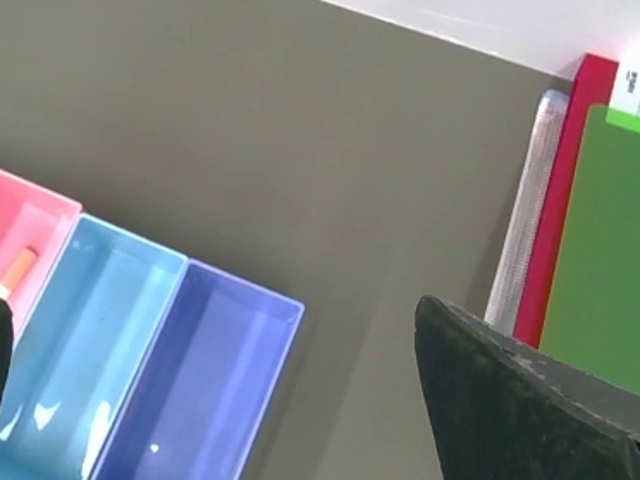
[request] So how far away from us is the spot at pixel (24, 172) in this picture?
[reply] 47.9 cm
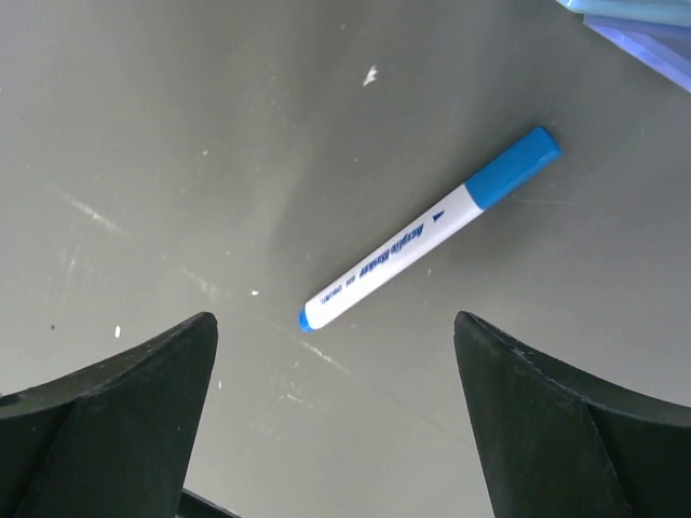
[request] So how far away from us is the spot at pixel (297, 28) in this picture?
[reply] 13.5 cm
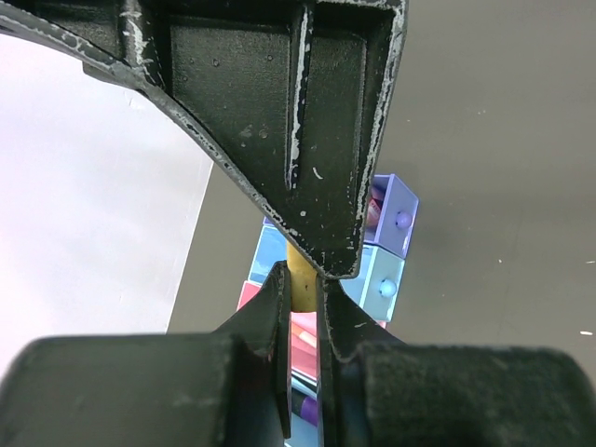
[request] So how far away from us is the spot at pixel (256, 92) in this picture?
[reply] 9.5 cm
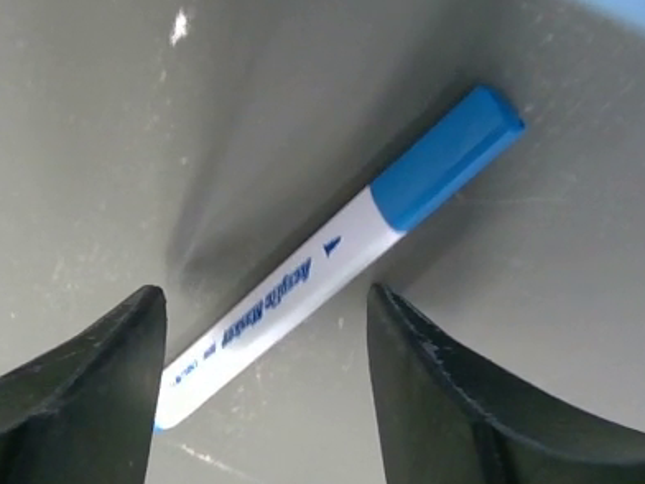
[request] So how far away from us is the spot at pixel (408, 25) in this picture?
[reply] 11.5 cm
